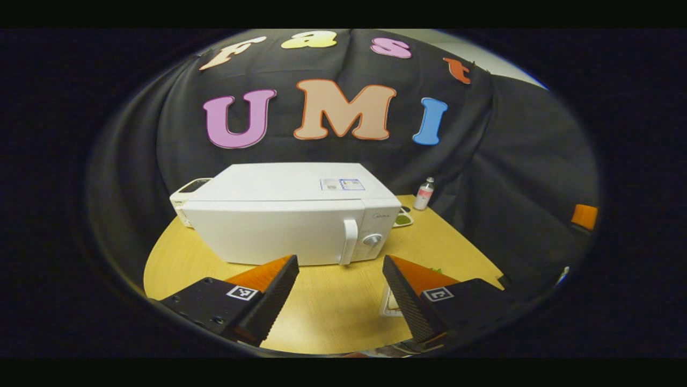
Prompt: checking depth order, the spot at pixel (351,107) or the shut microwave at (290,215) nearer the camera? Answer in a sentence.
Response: I'd say the shut microwave at (290,215).

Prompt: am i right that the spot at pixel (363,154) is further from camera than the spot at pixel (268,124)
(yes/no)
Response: Yes

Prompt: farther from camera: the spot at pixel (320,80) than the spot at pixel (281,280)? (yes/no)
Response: Yes

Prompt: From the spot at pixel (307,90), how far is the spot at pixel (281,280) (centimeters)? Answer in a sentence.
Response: They're about 60.7 cm apart.

